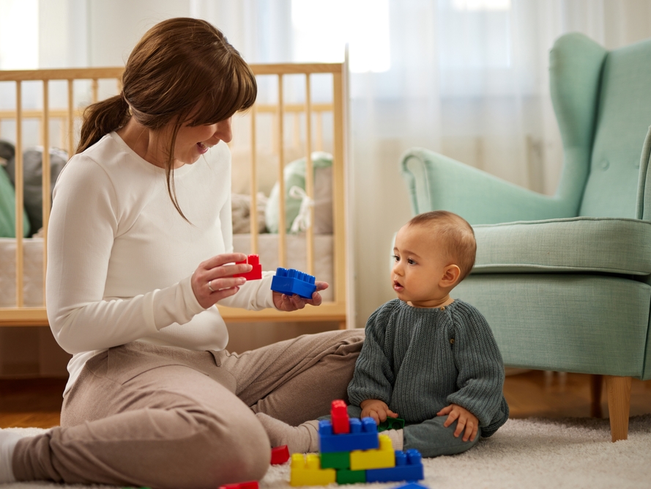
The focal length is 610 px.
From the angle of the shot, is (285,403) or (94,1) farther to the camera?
(94,1)

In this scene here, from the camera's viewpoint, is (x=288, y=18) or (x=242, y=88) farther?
(x=288, y=18)

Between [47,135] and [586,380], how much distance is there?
1746mm

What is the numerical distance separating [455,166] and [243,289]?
706 mm

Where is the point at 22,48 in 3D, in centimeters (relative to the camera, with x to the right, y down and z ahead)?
(-117, -76, 237)

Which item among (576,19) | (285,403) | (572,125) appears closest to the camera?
(285,403)

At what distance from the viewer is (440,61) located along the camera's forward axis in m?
2.30

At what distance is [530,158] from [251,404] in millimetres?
1630

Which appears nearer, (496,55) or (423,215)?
(423,215)

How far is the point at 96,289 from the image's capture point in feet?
2.96

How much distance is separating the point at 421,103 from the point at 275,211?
77cm

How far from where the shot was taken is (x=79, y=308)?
2.88ft

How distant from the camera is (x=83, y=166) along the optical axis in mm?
927

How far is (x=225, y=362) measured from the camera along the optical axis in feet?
3.53

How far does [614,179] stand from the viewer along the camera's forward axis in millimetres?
1696

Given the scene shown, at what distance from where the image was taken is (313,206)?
1.85 m

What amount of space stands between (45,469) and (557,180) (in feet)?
6.58

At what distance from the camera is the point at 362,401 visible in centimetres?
104

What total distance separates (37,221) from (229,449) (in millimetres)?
1541

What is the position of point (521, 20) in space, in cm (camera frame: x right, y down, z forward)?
(74, -84, 227)

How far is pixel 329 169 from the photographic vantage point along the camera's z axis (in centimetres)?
193

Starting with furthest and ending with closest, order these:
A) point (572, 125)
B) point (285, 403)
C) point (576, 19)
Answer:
1. point (576, 19)
2. point (572, 125)
3. point (285, 403)

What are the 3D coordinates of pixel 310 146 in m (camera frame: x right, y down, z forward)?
(-0.04, -0.27, 1.68)
